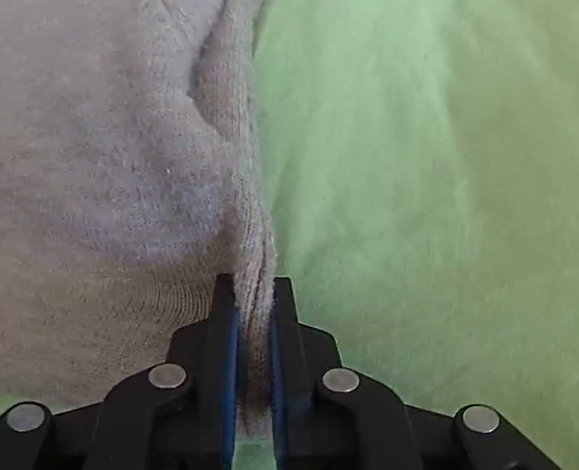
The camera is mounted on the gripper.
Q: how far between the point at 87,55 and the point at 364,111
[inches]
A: 3.8
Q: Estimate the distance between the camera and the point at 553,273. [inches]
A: 4.1
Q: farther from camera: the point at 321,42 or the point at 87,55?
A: point at 321,42
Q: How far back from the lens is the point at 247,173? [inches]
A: 4.9
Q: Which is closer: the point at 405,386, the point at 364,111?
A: point at 405,386
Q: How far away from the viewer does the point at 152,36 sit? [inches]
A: 4.9
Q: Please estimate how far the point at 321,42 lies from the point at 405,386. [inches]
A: 5.1
